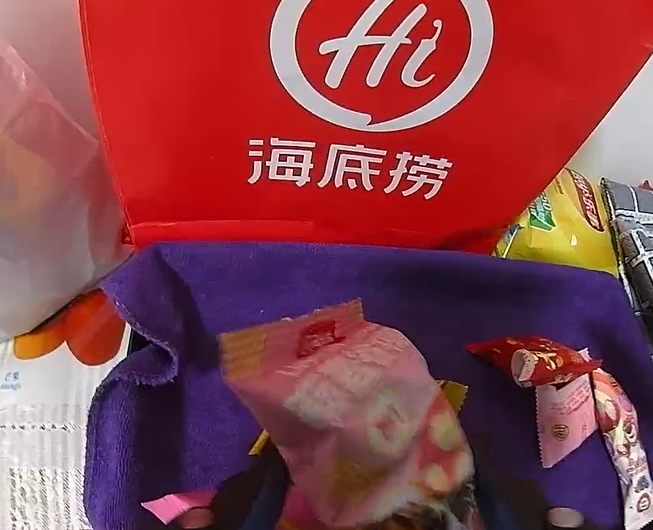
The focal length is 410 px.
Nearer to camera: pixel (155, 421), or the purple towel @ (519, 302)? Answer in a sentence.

That's pixel (155, 421).

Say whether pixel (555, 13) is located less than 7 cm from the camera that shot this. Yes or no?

no

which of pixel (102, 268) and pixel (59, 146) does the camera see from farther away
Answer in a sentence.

The farther one is pixel (102, 268).

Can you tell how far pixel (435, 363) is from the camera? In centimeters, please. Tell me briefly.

Close to 22.6 cm.

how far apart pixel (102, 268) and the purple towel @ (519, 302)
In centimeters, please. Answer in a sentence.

I get 27.0 cm.

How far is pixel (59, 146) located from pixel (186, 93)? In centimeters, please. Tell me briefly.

Straight line: 8.8 cm.

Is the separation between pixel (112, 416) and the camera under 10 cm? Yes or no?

no

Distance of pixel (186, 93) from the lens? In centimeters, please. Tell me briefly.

Estimated at 14.5 cm.

